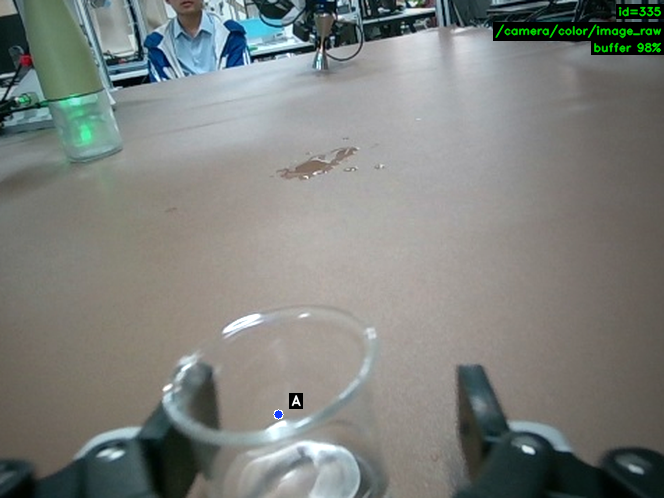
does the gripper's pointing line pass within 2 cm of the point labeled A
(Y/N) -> N
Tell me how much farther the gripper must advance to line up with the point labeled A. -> Around 2.9 cm to go.
